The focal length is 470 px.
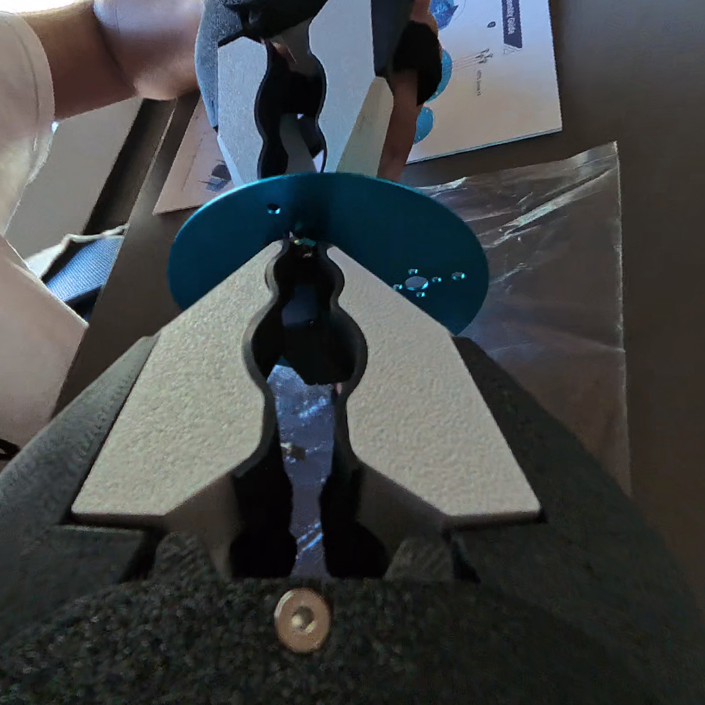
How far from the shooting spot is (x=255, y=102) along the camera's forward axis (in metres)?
0.169

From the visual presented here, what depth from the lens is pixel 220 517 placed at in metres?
0.070

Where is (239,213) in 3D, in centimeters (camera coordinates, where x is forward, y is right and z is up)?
(14.1, -3.7, 4.5)

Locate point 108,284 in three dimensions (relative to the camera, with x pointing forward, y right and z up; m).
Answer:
(0.337, -0.187, 0.053)

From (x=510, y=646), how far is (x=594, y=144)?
246 mm

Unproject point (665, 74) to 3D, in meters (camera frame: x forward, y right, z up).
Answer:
(0.232, 0.154, 0.140)

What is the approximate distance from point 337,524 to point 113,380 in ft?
0.480

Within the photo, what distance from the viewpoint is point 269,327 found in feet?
0.330

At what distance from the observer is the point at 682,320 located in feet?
0.629

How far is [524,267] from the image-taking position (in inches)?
8.75

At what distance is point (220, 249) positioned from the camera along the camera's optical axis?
0.497 ft

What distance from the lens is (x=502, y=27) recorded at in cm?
28.6

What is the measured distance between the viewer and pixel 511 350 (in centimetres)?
21.1

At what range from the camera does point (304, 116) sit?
0.197m
